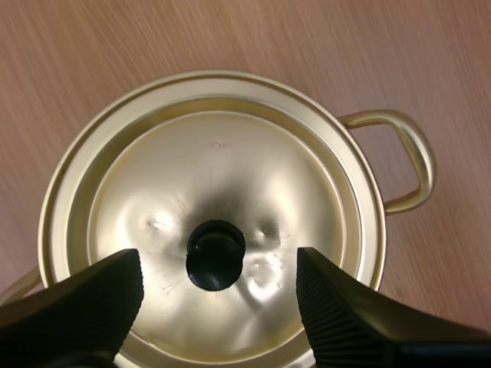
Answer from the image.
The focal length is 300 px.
Set the gripper width for the black knob: how wide is it? In metres, please.

The width of the black knob is 0.024 m.

Estimate the distance from the camera to the black knob. In metres, please.

From the viewpoint of this photo, the black knob is 0.121 m away.

